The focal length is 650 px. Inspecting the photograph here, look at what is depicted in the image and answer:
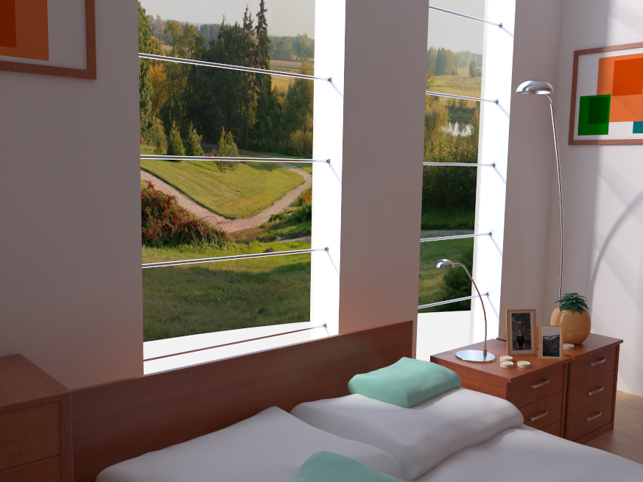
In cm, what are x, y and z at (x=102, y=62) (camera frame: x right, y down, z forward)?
(-67, -55, 201)

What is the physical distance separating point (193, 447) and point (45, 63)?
119cm

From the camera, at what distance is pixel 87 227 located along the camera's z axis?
2.03 m

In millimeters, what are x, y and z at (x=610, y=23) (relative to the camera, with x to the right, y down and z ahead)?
(1533, -1158, 3486)

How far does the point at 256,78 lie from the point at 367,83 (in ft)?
7.07

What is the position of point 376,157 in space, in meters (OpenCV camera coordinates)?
(0.24, -0.36, 2.83)

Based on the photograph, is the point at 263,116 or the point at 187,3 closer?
the point at 187,3

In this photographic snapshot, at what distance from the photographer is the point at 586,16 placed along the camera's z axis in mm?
3580

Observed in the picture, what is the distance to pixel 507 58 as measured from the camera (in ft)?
11.3

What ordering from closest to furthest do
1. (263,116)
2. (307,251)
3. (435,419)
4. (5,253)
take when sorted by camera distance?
1. (5,253)
2. (435,419)
3. (307,251)
4. (263,116)

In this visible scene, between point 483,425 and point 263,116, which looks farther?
point 263,116

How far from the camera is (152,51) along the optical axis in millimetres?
4307

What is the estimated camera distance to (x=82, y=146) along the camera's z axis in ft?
6.53

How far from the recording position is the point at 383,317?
2.96m

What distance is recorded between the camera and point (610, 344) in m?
2.90

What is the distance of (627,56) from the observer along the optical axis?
3.42 metres

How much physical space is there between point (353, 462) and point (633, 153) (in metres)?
2.56

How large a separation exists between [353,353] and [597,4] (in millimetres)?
2412

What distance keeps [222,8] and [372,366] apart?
119 inches

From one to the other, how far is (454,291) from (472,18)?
280cm

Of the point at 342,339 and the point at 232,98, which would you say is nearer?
the point at 342,339

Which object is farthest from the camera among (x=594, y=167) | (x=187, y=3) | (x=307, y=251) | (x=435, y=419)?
(x=187, y=3)

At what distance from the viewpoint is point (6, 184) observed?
73.3 inches
